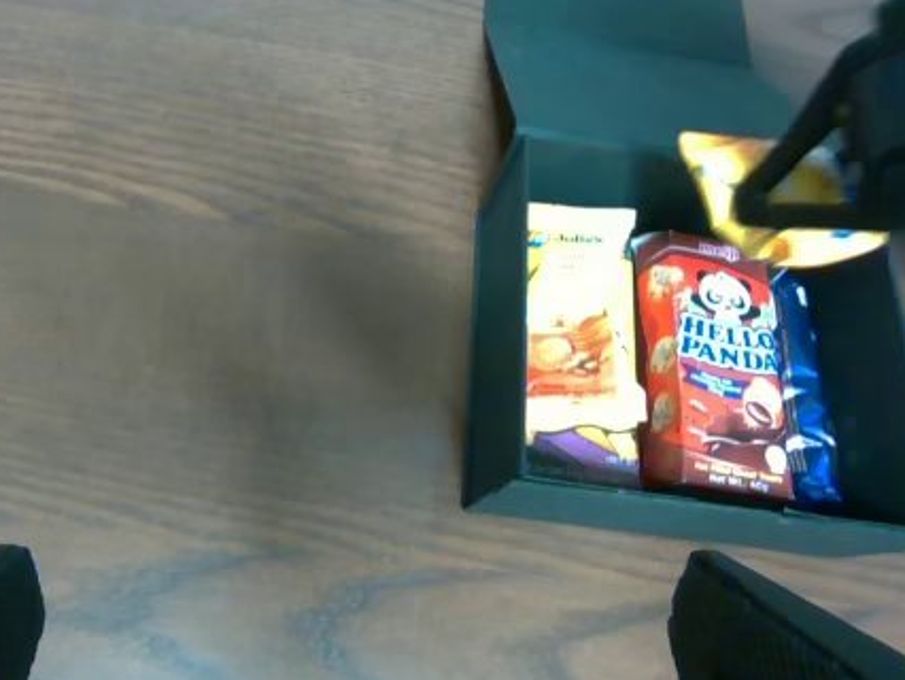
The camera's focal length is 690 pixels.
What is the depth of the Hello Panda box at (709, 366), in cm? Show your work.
Real size ≈ 6.8 cm
Edge pixels: (645, 369), (781, 364)
Size in pixels = sqrt((781 - 645)^2 + (369 - 364)^2) = 136 px
Depth = focal length * real size / size in pixels = 690 * 6.8 / 136 = 34.5 cm
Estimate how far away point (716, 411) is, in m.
0.335
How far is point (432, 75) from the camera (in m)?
0.464
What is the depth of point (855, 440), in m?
0.353
